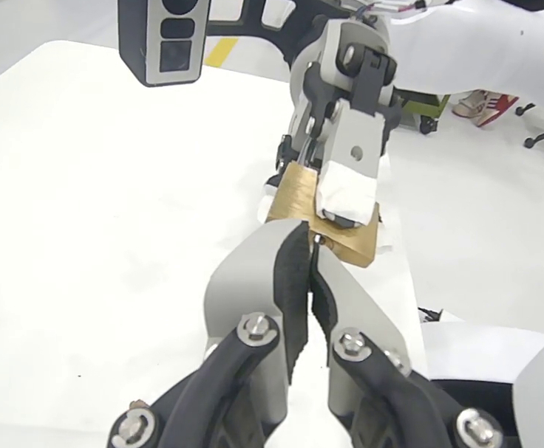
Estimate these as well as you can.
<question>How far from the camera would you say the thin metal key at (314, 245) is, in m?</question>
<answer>About 0.128 m.</answer>
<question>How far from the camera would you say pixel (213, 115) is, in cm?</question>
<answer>About 55.1 cm.</answer>
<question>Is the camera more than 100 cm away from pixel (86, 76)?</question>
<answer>Nope.</answer>
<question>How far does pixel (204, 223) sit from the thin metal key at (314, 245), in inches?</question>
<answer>About 11.3 in.</answer>
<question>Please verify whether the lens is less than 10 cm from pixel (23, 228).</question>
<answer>Nope.</answer>
